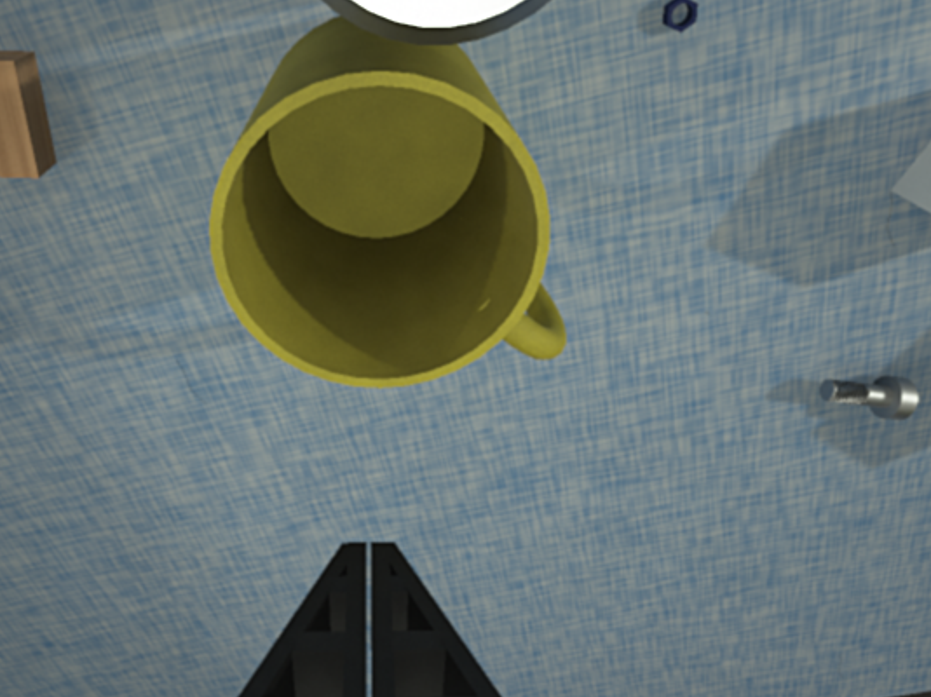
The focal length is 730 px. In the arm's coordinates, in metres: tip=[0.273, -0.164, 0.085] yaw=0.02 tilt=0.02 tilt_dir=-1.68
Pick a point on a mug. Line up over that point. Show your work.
Mug: pixel (382, 215)
Where the gripper would land: (368, 202)
Error right in the picture ~ 0.005 m
Error up in the picture ~ -0.005 m
Picture right, in the arm's axes = (cos(yaw), sin(yaw)) = (cos(0.02), sin(0.02)) = (1.000, 0.020)
Picture up, in the arm's axes = (-sin(yaw), cos(yaw)) = (-0.020, 1.000)
Move = error right * picture right + error up * picture up = 0.005 * (1.000, 0.020) + (-0.005) * (-0.020, 1.000) = (0.005, -0.005) m
Goal = tip + move = (0.273, -0.164) + (0.005, -0.005) = (0.278, -0.169) m
Length of the move = sqrt(0.005**2 + (-0.005)**2) = 0.007 m
Lined up before moving (within 0.02 m)? 0.007 < 0.02, so yes
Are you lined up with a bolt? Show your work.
Bolt: pixel (876, 394)
Where the gripper would land: (368, 202)
Error right in the picture ~ 0.218 m
Error up in the picture ~ -0.083 m
Picture right, in the arm's axes = (cos(yaw), sin(yaw)) = (cos(0.02), sin(0.02)) = (1.000, 0.020)
Picture up, in the arm's axes = (-sin(yaw), cos(yaw)) = (-0.020, 1.000)
Move = error right * picture right + error up * picture up = 0.218 * (1.000, 0.020) + (-0.083) * (-0.020, 1.000) = (0.220, -0.079) m
Goal = tip + move = (0.273, -0.164) + (0.220, -0.079) = (0.493, -0.243) m
Length of the move = sqrt(0.220**2 + (-0.079)**2) = 0.234 m
Lined up (within 0.02 m)? 0.234 >= 0.02, so no
